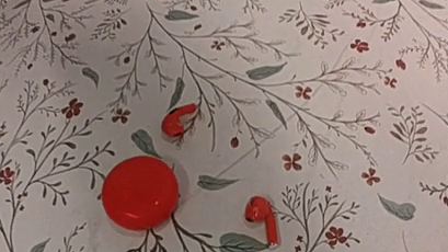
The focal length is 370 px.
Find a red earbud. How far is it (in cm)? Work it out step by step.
Pixel: (259, 210)
Edges: (249, 201), (277, 233)
Apparent size = √((277 - 249)² + (233 - 201)²) = 43 px
Real size ≈ 2.6 cm
Distance = focal length · real size / apparent size = 370 · 2.6 / 43 = 22.4 cm
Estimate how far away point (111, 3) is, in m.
0.364
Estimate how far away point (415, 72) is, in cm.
27.4
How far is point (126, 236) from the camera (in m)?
0.231
